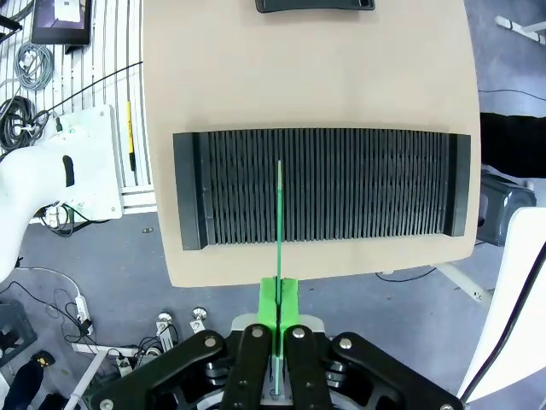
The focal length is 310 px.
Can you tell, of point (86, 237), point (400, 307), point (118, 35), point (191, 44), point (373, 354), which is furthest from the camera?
point (400, 307)

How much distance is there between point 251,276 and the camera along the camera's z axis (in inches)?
20.56

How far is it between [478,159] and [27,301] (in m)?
2.372

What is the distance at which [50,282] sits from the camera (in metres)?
1.466

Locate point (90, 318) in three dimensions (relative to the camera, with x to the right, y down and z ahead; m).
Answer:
(-1.099, 0.628, 1.524)

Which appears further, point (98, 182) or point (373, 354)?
point (98, 182)

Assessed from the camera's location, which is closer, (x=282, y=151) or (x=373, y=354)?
(x=373, y=354)

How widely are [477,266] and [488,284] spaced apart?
0.635ft

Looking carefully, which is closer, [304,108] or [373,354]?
[373,354]

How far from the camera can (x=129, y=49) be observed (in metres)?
0.541

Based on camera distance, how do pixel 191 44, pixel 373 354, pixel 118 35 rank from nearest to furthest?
pixel 373 354
pixel 191 44
pixel 118 35

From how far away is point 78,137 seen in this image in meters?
0.536

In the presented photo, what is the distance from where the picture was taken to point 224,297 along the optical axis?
1.517 m

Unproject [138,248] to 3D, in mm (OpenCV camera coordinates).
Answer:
(-683, 181, 1439)

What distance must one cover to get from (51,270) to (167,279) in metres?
0.770

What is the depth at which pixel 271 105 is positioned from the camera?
0.460 meters

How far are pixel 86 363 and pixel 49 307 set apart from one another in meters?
0.460

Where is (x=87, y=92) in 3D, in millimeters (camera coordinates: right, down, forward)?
(-415, -269, 555)

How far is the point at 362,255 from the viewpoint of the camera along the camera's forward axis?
1.712ft

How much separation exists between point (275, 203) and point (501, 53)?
179.8 cm

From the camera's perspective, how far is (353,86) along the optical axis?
0.457m

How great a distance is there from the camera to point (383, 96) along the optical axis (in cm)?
46.2

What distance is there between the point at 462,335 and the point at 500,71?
5.636ft
